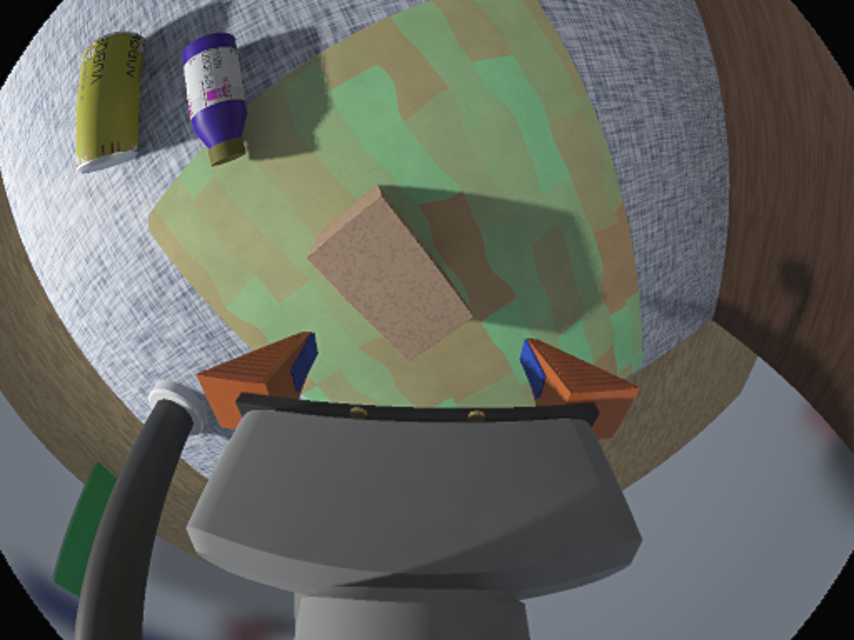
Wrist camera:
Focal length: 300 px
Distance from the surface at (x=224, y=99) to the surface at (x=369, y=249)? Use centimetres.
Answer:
16
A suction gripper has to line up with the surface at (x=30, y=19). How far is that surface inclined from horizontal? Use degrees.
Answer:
0
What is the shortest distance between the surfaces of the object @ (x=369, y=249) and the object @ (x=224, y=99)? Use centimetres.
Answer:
9
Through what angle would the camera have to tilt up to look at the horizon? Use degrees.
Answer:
58
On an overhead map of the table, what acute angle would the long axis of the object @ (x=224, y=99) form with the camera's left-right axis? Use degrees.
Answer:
81
